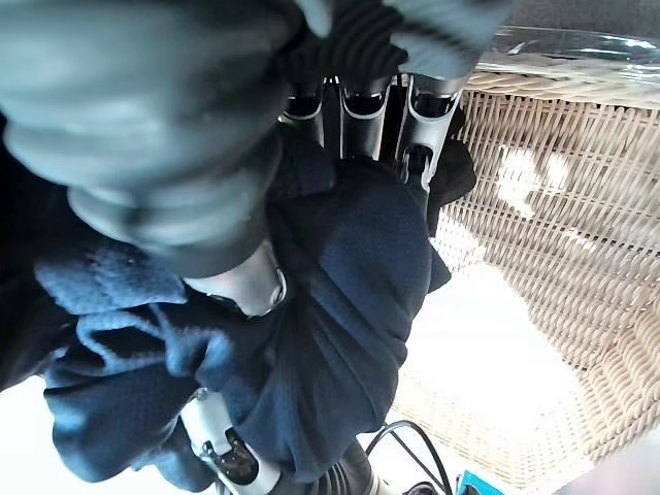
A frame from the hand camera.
Q1. In terms of distance to the camera, which is greater: the spot at pixel x=339, y=278 or the spot at pixel x=519, y=142? Answer in a sentence.
A1. Comparing the spot at pixel x=339, y=278 with the spot at pixel x=519, y=142, the object at greater depth is the spot at pixel x=519, y=142.

Q2. distance from camera to the spot at pixel x=38, y=345? Answer in a sentence.
A2. From the viewpoint of this photo, the spot at pixel x=38, y=345 is 8.9 centimetres away.

Q3. Measure the spot at pixel x=350, y=52 to the spot at pixel x=519, y=142, straight line. Answer in a sentence.
A3. The actual distance between the spot at pixel x=350, y=52 and the spot at pixel x=519, y=142 is close to 24.6 centimetres.

Q4. how far away is the spot at pixel x=484, y=188 from the camera in this shot
Answer in a sentence.
A4. From the lens, the spot at pixel x=484, y=188 is about 28.2 centimetres away.

